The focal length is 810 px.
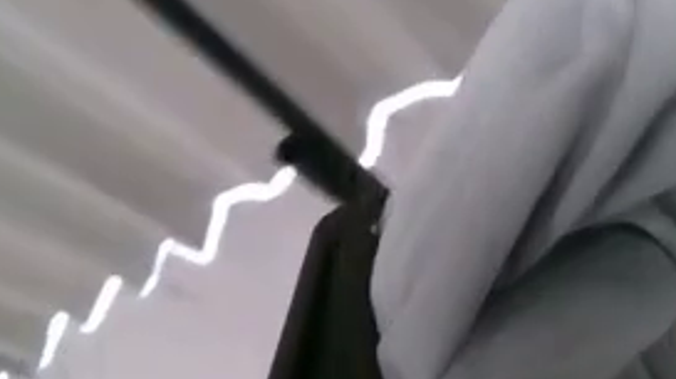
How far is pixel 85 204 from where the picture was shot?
151.6 cm

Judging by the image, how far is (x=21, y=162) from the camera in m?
1.396

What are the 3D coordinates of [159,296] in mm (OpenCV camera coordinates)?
(-387, 233, 1729)

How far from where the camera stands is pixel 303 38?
1404mm

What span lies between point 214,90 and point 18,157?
358 millimetres

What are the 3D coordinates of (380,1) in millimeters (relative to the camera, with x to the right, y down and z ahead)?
(69, -311, 1372)

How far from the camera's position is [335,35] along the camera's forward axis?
4.657 feet

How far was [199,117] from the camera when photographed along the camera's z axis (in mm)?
1462

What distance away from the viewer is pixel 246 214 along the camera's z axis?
5.559 ft

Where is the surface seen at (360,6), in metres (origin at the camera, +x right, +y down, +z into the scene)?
(0.036, -0.304, 1.376)

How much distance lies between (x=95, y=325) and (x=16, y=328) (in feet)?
0.561

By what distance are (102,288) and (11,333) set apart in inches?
9.45

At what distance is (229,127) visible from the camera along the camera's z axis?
4.931 ft

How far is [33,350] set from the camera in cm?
183.0

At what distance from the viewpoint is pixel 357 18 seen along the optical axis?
1.397 m
